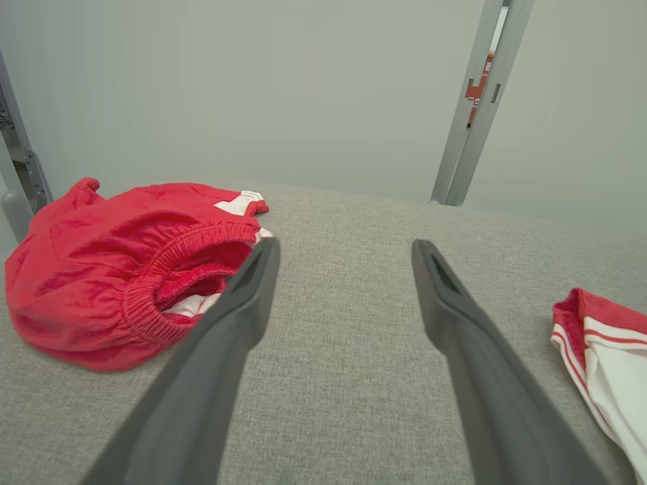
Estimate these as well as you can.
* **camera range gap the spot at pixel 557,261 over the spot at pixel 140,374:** 13.2 cm
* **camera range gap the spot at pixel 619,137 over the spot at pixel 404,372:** 40.9 cm
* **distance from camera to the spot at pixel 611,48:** 54.4 cm
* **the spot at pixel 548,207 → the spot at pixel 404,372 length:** 70.7 cm
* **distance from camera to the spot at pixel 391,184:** 73.5 cm
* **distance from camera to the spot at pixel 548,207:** 72.3 cm
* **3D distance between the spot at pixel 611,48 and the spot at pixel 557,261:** 50.9 cm
